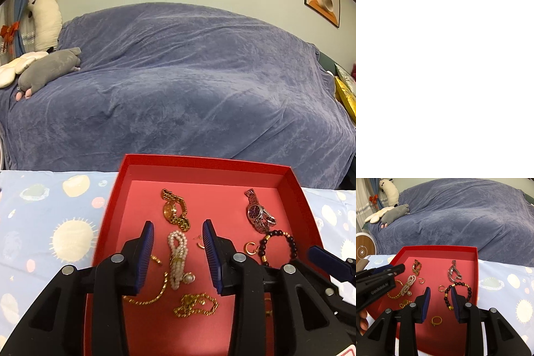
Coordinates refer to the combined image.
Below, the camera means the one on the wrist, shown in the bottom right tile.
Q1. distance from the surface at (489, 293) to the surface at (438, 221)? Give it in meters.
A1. 0.607 meters

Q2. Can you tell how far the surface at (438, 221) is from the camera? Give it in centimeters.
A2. Approximately 58.8 centimeters.

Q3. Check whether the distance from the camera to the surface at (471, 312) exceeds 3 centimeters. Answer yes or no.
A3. Yes

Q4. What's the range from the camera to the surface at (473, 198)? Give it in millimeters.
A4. 659 millimeters from the camera.

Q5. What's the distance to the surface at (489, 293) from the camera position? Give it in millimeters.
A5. 167 millimeters from the camera.

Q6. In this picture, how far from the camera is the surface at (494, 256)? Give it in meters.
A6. Depth: 0.585 meters.

